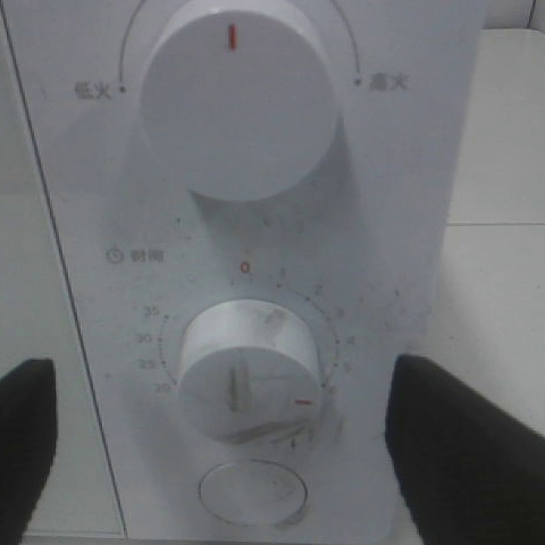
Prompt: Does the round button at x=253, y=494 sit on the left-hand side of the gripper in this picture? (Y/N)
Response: N

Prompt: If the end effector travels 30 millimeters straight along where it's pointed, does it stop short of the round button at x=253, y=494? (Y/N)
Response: Y

